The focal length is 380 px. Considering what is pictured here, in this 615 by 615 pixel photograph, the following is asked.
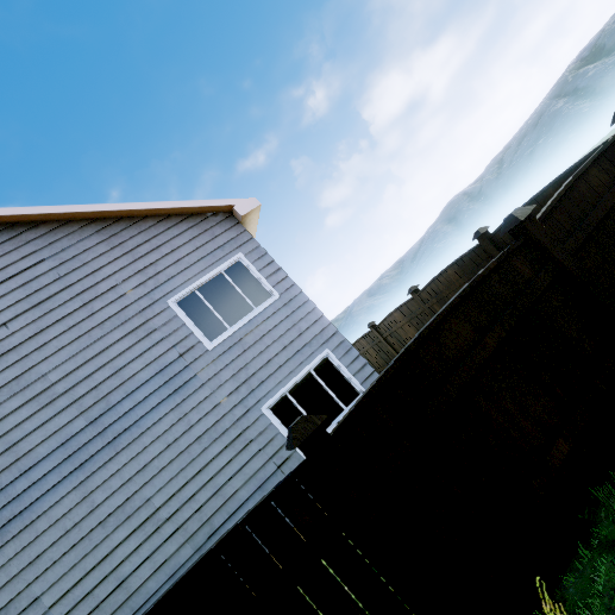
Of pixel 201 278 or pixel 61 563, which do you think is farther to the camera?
pixel 201 278

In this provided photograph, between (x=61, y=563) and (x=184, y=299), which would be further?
(x=184, y=299)

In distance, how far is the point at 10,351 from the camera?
7.24 meters

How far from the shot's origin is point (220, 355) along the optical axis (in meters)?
8.05

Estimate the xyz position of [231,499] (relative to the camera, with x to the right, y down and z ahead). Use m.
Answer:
(-1.43, 3.63, 7.12)

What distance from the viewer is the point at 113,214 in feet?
27.9

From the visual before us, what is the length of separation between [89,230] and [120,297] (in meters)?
1.68

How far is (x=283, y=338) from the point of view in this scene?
8.48m

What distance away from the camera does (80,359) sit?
7432mm

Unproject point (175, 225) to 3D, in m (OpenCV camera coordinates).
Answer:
(-2.99, -1.85, 8.87)

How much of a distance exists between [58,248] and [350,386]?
22.2ft

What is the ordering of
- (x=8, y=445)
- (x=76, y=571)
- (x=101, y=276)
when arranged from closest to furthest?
(x=76, y=571), (x=8, y=445), (x=101, y=276)

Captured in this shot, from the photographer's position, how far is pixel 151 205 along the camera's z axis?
861 cm

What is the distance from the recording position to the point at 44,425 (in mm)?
6925

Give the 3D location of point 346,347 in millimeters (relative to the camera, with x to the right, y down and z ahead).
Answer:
(917, 942, 8713)

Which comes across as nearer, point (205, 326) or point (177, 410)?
point (177, 410)

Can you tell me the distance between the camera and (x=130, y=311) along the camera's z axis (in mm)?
7965

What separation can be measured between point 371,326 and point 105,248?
339 inches

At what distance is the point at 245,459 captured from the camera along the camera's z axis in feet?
24.3

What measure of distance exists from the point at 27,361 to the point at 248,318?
162 inches

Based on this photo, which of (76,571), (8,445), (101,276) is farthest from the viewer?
(101,276)

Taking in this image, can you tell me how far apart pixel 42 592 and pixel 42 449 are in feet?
7.31

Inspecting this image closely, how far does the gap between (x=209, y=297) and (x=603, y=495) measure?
7.38 metres
